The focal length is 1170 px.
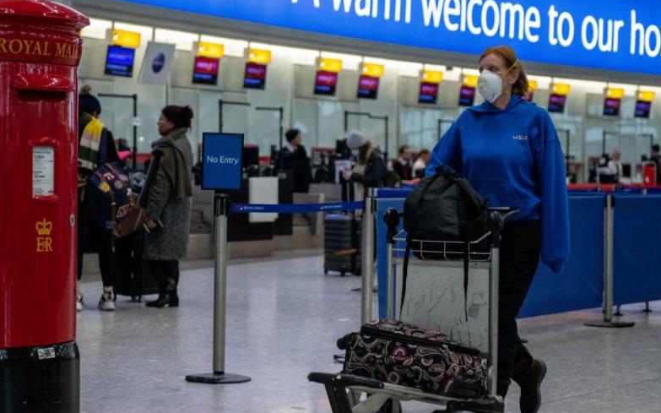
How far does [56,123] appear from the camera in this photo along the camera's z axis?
5.02m

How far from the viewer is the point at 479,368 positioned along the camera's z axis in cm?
486

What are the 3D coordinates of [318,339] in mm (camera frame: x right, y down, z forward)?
(-85, 954, 8412)

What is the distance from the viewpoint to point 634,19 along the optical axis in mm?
24109

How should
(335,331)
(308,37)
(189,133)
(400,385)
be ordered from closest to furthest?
(400,385) → (335,331) → (308,37) → (189,133)

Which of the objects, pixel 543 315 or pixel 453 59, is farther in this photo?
pixel 453 59

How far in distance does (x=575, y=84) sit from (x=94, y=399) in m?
25.8

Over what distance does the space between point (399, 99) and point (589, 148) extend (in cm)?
735

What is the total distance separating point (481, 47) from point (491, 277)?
53.6ft

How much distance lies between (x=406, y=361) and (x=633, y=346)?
3.99 metres

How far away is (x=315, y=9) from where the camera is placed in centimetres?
1793

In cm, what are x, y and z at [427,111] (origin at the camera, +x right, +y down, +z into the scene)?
(222, -217, 2690)

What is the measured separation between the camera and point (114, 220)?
10046 mm

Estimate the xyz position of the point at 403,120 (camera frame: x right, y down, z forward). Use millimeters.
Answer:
(1626, -1929, 26291)

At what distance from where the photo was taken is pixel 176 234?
1001cm

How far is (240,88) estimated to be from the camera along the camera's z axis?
73.7ft

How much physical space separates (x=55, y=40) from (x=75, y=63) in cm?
19

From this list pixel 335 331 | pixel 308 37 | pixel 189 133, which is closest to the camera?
pixel 335 331

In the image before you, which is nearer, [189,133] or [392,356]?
[392,356]

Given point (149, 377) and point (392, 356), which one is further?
point (149, 377)

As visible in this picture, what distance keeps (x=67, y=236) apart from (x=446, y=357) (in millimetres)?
1711

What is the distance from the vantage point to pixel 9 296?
4.89 metres

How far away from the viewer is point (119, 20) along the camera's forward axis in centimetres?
1509
